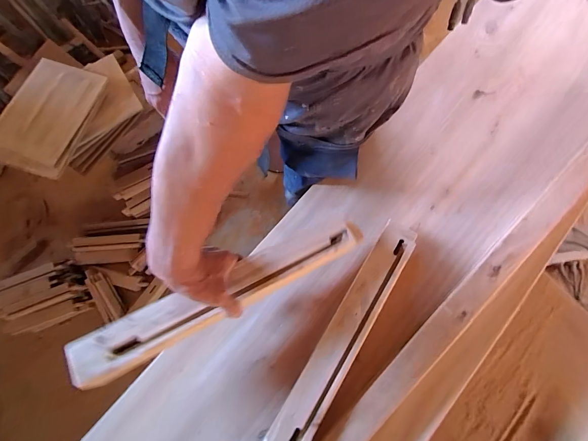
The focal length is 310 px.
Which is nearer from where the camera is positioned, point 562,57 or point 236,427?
point 236,427

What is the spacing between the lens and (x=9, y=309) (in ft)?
3.57

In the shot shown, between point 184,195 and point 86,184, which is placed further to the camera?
point 86,184

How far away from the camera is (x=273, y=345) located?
556 mm

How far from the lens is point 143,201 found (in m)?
1.23

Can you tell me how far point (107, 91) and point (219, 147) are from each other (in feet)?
3.08

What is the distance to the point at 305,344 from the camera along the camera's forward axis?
1.807 feet

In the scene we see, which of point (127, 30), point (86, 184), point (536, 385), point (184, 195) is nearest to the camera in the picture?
point (184, 195)

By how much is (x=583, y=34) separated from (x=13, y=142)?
1.51 m

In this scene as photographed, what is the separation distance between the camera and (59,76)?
3.167 ft

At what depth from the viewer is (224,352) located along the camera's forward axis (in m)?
0.56

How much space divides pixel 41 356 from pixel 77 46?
1370 mm

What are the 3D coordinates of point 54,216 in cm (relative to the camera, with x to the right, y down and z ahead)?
(-100.7, -1.6, 130.8)

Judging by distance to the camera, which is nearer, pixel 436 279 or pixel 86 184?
pixel 436 279

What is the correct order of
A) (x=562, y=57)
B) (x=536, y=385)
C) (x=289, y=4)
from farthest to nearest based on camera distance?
(x=562, y=57)
(x=536, y=385)
(x=289, y=4)

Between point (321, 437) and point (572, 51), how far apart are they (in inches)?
37.40

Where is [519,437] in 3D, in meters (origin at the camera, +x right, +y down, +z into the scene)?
(0.430, 0.414, 0.592)

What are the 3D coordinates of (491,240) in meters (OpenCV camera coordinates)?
(0.357, 0.036, 0.561)

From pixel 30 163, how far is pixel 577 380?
1.46 metres

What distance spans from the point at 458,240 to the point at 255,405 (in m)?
0.47

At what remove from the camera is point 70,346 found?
16.16 inches

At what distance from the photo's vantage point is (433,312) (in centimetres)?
53.2

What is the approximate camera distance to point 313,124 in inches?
17.94
